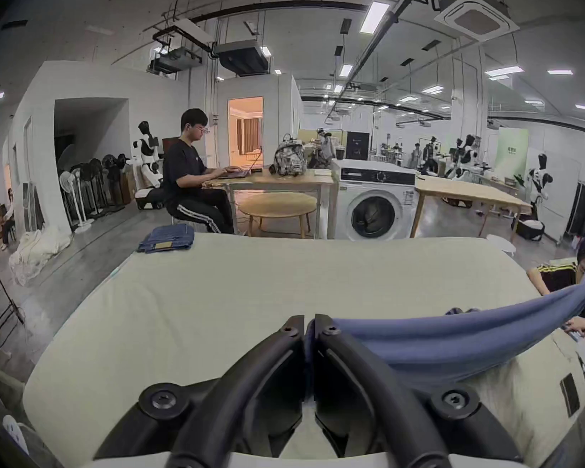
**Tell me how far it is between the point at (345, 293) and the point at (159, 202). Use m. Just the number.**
3.52

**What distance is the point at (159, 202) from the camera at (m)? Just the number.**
3.03

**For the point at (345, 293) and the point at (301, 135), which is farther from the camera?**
point at (301, 135)

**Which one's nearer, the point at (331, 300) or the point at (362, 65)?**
point at (331, 300)

